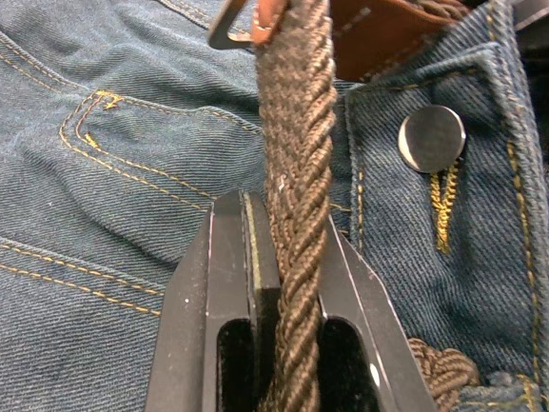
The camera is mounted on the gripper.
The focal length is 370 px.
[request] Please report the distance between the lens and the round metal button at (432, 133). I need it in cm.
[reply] Approx. 9.1 centimetres.
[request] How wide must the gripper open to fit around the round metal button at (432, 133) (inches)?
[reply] Approx. 0.6 inches.
